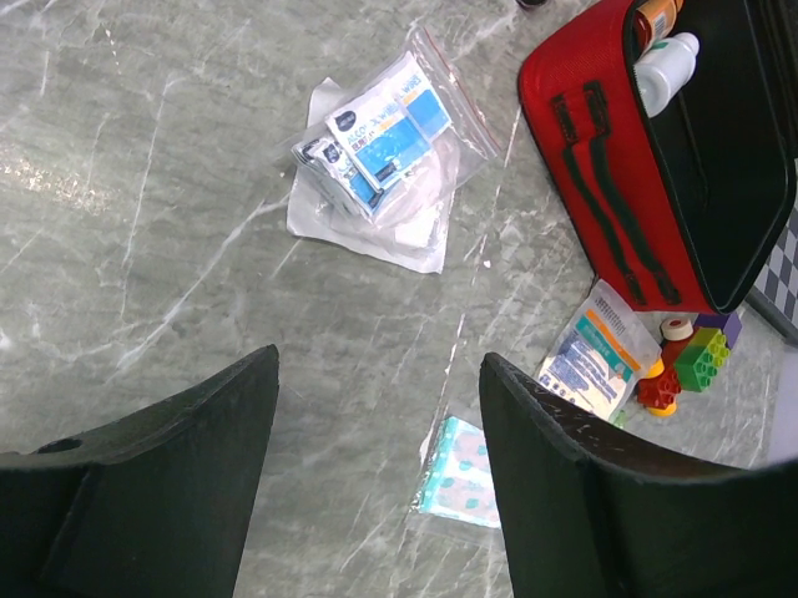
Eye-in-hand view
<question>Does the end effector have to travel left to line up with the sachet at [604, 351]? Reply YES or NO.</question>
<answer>NO</answer>
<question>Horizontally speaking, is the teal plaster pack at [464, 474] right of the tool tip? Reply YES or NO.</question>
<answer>YES</answer>
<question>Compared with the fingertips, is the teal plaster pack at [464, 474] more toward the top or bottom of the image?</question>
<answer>bottom</answer>
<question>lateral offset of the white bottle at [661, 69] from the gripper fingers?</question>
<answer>222mm to the right</answer>
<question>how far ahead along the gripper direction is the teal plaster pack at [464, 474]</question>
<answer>47mm</answer>
